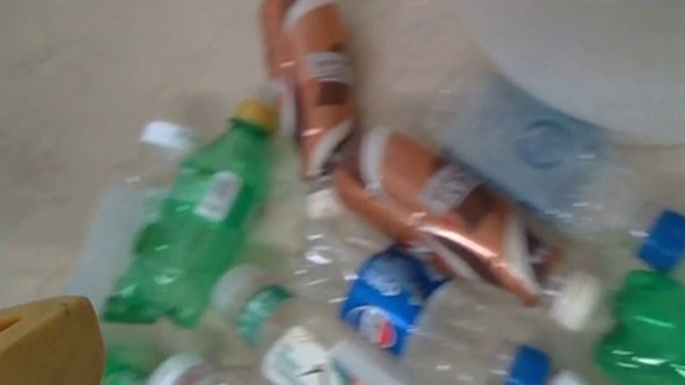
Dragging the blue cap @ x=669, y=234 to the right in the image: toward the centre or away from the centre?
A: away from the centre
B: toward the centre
A
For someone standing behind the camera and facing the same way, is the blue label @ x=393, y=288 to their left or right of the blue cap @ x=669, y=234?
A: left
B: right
A
